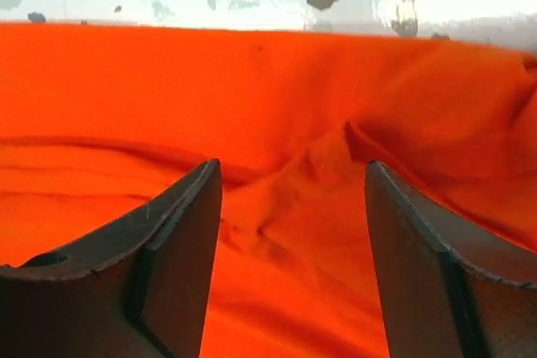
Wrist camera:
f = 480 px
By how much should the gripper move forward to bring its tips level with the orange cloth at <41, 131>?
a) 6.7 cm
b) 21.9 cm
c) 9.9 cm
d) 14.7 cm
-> c
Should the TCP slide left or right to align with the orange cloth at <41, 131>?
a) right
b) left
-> b
